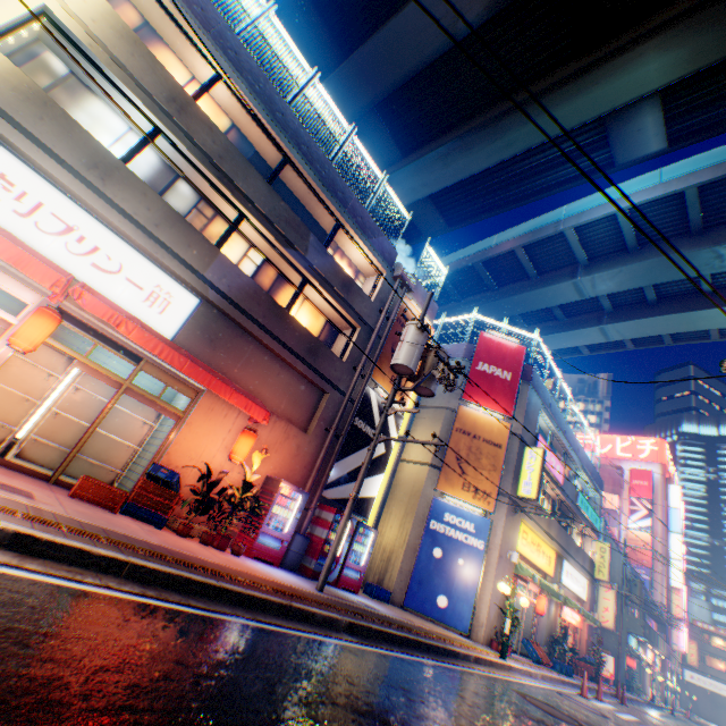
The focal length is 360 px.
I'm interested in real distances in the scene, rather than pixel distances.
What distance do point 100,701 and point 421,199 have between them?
2885 centimetres

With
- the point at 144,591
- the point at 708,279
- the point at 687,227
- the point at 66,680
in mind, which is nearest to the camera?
the point at 66,680

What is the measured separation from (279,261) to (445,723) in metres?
11.9

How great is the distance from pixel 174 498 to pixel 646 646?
5059 cm

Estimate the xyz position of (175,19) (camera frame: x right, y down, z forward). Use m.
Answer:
(-5.15, -9.42, 9.96)

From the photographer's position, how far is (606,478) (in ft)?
188

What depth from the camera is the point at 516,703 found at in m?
7.11

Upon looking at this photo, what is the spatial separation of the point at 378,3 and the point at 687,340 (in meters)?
32.1

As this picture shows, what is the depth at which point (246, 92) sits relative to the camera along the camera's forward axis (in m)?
11.2

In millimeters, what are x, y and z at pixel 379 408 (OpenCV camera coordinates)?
(648, 1809, 14297)

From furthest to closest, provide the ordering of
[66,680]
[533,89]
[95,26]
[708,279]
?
[708,279], [533,89], [95,26], [66,680]

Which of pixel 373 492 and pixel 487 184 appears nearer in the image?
pixel 373 492

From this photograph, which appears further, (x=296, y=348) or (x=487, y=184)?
(x=487, y=184)

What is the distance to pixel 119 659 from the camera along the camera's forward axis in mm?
2660

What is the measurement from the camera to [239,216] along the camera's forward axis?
1124 centimetres

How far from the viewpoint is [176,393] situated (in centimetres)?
1105

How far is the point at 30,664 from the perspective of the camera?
220cm

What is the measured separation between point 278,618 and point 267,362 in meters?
7.24

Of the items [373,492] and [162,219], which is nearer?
[162,219]

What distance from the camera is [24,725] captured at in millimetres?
1751

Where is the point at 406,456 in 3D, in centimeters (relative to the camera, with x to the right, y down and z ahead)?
(214, 460, 1783)

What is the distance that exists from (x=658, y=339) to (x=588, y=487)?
46.0 ft

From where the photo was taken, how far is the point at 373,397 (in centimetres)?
1410
